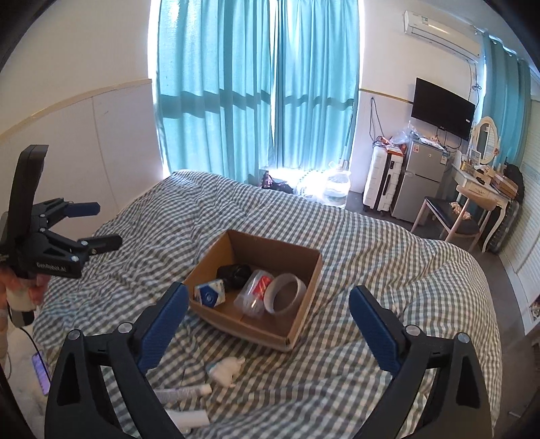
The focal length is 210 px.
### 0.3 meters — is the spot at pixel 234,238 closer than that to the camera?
No.

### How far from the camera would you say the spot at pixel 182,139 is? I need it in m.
1.18

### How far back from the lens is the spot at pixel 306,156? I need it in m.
2.39

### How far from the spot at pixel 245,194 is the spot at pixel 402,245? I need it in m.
0.56

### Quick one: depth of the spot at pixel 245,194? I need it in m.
0.76

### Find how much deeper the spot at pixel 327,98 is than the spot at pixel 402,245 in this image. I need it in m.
1.37

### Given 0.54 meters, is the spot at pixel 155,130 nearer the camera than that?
No.

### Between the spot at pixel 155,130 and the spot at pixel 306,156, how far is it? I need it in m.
1.88

